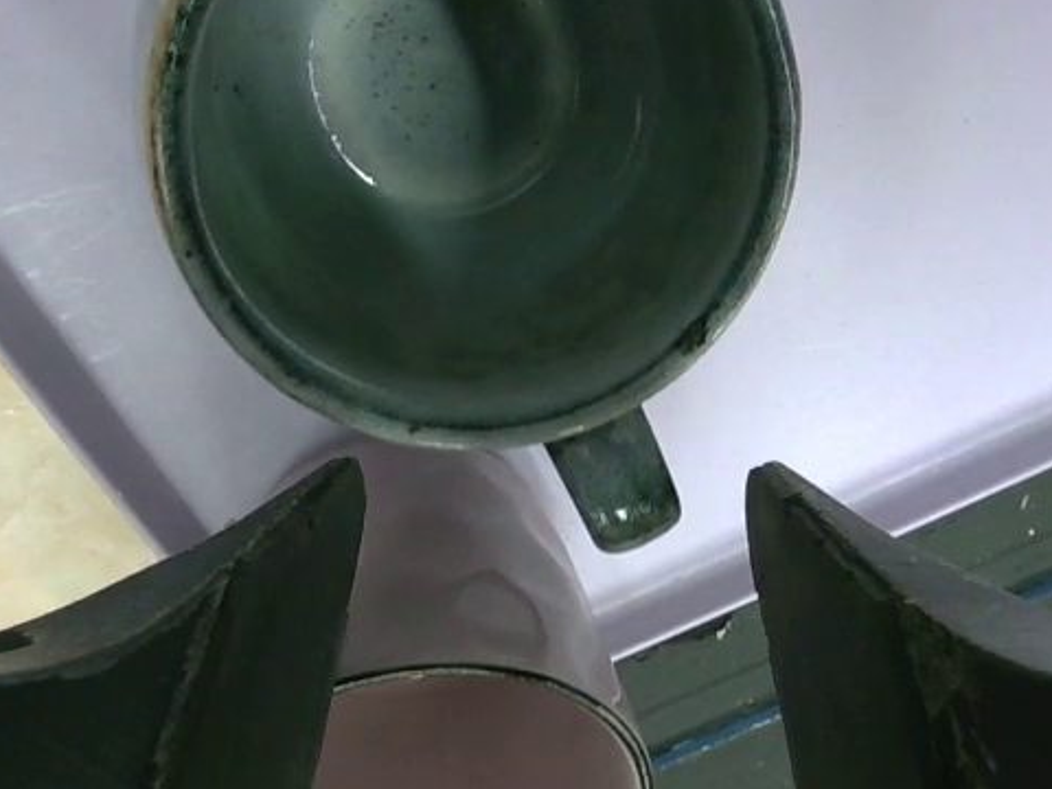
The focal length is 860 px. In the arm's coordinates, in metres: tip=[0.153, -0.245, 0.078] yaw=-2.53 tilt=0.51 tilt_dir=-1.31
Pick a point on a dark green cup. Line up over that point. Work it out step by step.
Dark green cup: at (476, 134)
Going straight down, the gripper lands at: (555, 484)
Offset right in the picture ≈ -0.006 m
Offset up in the picture ≈ 0.052 m
Picture right, in the arm's axes = (cos(yaw), sin(yaw)) = (cos(-2.53), sin(-2.53)) = (-0.819, -0.574)
Picture up, in the arm's axes = (-sin(yaw), cos(yaw)) = (0.574, -0.819)
Move = offset right · picture right + offset up · picture up = -0.006 · (-0.819, -0.574) + 0.052 · (0.574, -0.819) = (0.035, -0.039) m
Goal = tip + move = (0.153, -0.245) + (0.035, -0.039) = (0.188, -0.284) m
Length of the move = √(0.035² + (-0.039)²) = 0.052 m
Lined up before the move (within 0.02 m)? 0.052 ≥ 0.02, so no
